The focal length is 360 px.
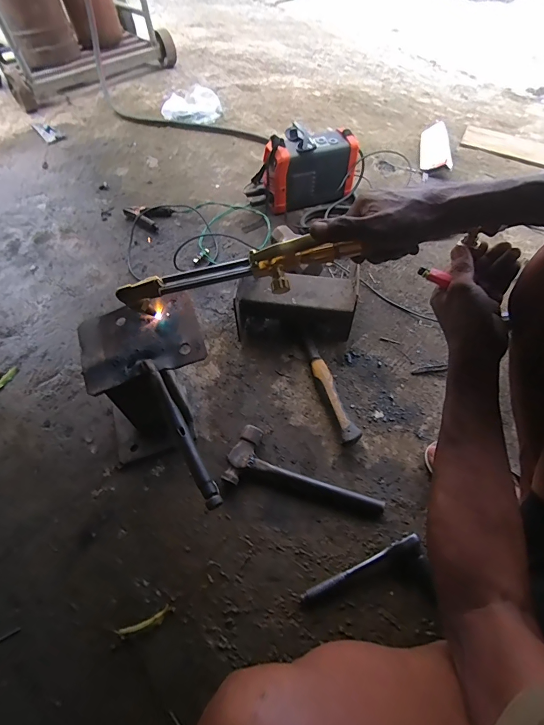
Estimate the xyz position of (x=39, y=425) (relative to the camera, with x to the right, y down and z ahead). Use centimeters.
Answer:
(-44.7, 12.1, 69.6)

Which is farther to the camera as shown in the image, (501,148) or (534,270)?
(501,148)

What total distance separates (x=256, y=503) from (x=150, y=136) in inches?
51.73

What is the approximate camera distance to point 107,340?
0.510 m

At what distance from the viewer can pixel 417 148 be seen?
4.293 ft

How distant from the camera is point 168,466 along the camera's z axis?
2.108 feet

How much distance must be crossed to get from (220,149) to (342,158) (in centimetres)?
48.3

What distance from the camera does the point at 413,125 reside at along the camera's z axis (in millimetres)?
1457

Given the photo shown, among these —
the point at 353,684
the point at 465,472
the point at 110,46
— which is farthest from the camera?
the point at 110,46

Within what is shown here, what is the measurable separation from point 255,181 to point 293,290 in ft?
1.777

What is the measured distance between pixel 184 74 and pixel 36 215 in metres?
1.042

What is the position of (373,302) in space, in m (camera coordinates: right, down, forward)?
(0.237, -0.139, 0.843)

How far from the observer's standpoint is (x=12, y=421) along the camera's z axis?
0.701 metres

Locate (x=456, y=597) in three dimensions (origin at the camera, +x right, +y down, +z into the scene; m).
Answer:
(0.147, 0.187, 0.290)

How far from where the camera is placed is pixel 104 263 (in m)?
0.946

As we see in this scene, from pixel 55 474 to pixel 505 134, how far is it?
193.4cm

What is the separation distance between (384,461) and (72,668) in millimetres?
539

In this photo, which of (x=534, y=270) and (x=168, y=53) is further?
(x=168, y=53)

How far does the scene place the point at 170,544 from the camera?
0.573m

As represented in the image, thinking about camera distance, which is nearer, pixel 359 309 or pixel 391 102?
pixel 359 309

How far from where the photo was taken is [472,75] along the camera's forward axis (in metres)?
2.032

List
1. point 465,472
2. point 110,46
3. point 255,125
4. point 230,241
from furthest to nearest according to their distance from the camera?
point 110,46
point 255,125
point 230,241
point 465,472

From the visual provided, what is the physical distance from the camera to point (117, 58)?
1.506m
